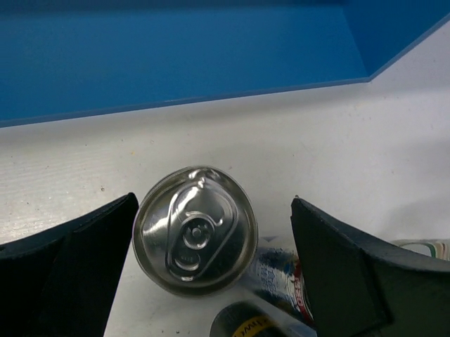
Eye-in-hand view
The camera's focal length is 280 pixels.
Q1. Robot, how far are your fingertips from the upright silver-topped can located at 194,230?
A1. 36 mm

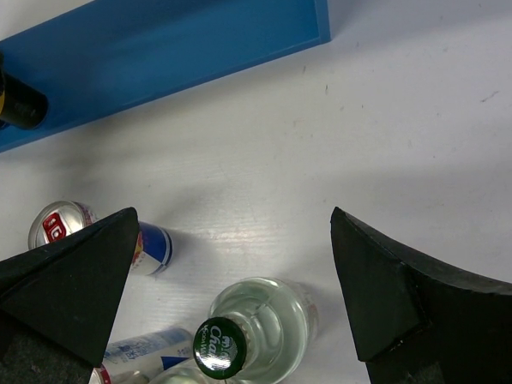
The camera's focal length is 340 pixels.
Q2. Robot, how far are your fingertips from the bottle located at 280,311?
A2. 79 mm

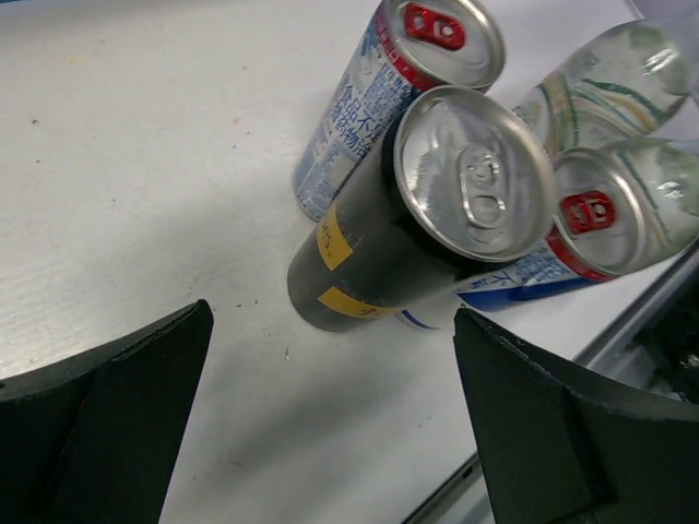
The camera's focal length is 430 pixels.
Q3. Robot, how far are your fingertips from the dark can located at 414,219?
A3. 53 mm

